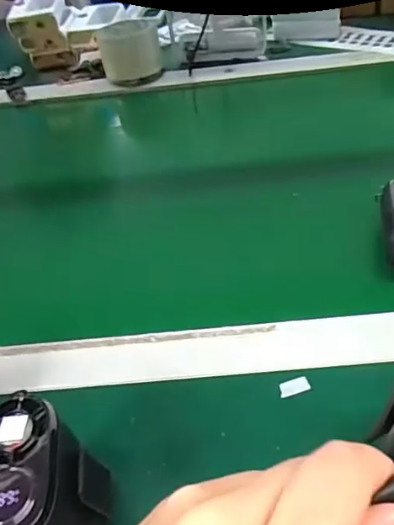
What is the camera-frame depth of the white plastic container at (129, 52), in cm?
67.9
